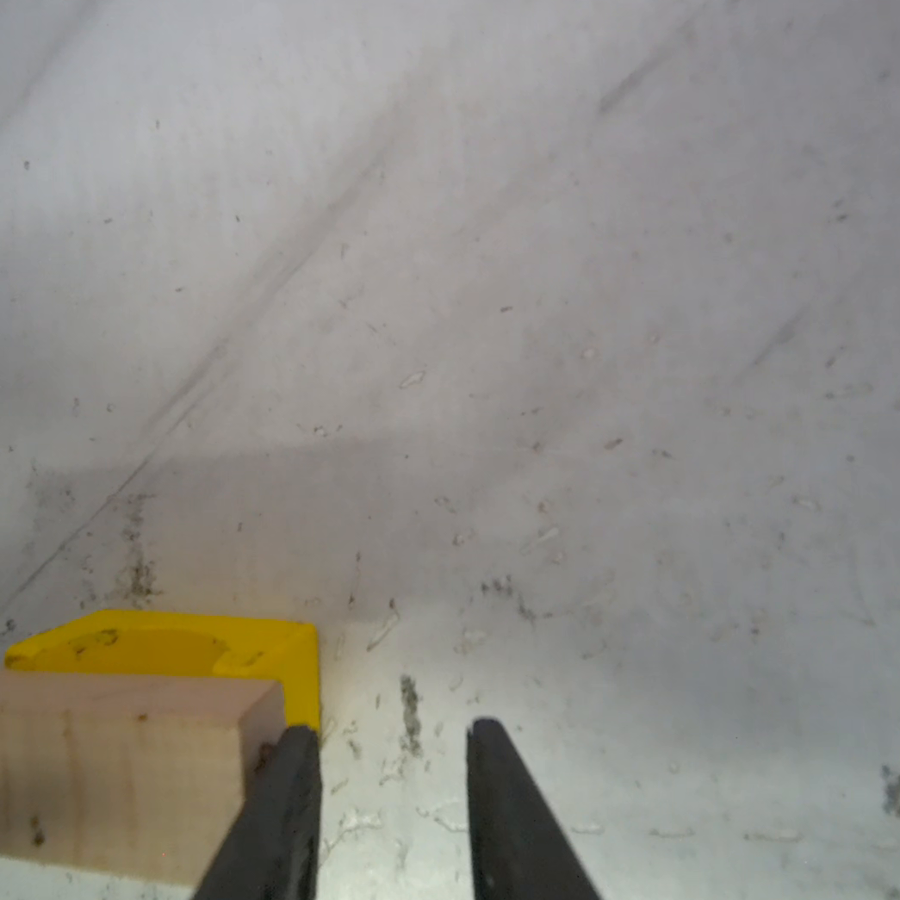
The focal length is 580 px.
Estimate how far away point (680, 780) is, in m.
0.107
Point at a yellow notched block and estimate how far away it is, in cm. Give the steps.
Position in the image: (117, 639)
Endpoints: (61, 626), (319, 679)
Span in pixels = sqrt((319 - 61)^2 + (679 - 626)^2) = 263 px
Real span ≈ 6.1 cm
Distance = focal length * real span / span in pixels = 580 * 6.1 / 263 = 13.5 cm
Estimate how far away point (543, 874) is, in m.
0.063
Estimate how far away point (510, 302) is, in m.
0.118
